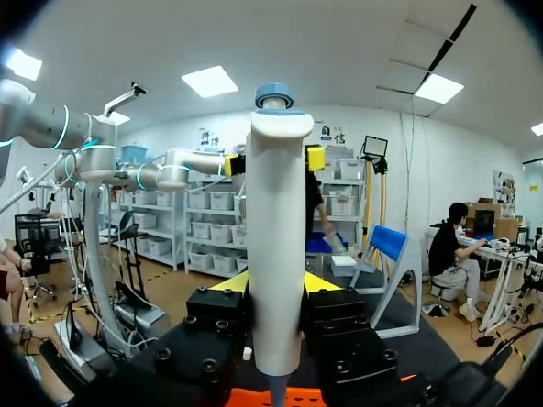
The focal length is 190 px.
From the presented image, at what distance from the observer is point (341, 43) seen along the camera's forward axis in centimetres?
129.9

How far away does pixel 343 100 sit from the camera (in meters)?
2.420

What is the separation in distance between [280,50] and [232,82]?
0.823 meters

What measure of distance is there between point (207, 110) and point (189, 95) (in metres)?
0.561

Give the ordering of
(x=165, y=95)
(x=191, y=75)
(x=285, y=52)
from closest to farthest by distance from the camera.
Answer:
(x=285, y=52) → (x=191, y=75) → (x=165, y=95)

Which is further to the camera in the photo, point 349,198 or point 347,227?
point 347,227

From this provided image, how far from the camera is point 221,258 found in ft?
7.898

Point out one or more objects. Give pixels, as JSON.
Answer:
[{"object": "white pipette", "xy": [275, 254]}]

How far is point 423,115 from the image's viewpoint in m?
2.217

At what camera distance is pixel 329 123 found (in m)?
2.636

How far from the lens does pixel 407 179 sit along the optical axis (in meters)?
2.322

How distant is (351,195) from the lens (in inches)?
79.46

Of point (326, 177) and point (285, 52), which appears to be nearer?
point (285, 52)

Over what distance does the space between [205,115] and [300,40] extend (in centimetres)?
228.2

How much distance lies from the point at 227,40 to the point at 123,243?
3951 mm

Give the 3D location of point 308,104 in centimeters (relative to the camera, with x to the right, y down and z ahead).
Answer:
(57.1, -154.0, 270.8)

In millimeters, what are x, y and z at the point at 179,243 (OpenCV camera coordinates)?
(-1488, 641, 2829)

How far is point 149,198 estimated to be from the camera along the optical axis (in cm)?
288.0
